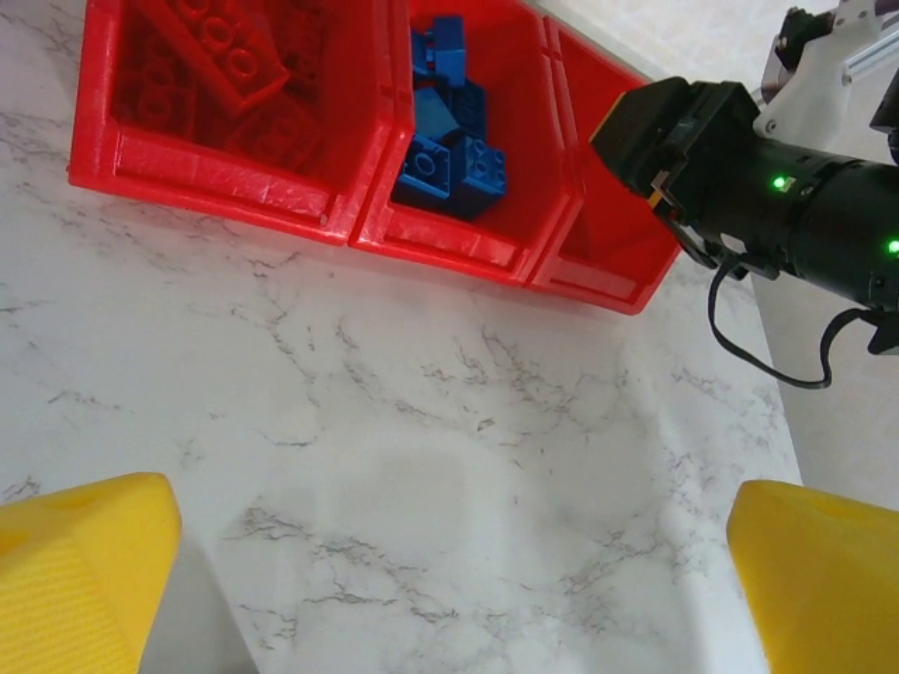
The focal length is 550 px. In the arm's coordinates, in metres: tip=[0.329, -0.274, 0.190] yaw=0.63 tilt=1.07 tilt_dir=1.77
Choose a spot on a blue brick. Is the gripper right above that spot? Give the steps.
Blue brick: at (467, 101)
Spot straight below the gripper: (194, 536)
Offset right in the image ≈ 0.115 m
Offset up in the image ≈ 0.284 m
Image right, in the arm's axes = (cos(yaw), sin(yaw)) = (cos(0.63), sin(0.63)) = (0.808, 0.589)
Image up, in the arm's axes = (-sin(yaw), cos(yaw)) = (-0.589, 0.808)
Move = offset right * image right + offset up * image up = 0.115 * (0.808, 0.589) + 0.284 * (-0.589, 0.808) = (-0.074, 0.297) m
New position = tip + move = (0.329, -0.274) + (-0.074, 0.297) = (0.255, 0.023) m
Length of the move = sqrt((-0.074)^2 + 0.297^2) = 0.306 m
Lined up (within 0.02 m)? 0.306 >= 0.02, so no
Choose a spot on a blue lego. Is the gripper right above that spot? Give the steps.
Blue lego: at (479, 164)
Spot straight below the gripper: (194, 536)
Offset right in the image ≈ 0.113 m
Offset up in the image ≈ 0.217 m
Image right, in the arm's axes = (cos(yaw), sin(yaw)) = (cos(0.63), sin(0.63)) = (0.808, 0.589)
Image up, in the arm's axes = (-sin(yaw), cos(yaw)) = (-0.589, 0.808)
Move = offset right * image right + offset up * image up = 0.113 * (0.808, 0.589) + 0.217 * (-0.589, 0.808) = (-0.037, 0.242) m
New position = tip + move = (0.329, -0.274) + (-0.037, 0.242) = (0.292, -0.032) m
Length of the move = sqrt((-0.037)^2 + 0.242^2) = 0.245 m
Lined up (within 0.02 m)? 0.245 >= 0.02, so no
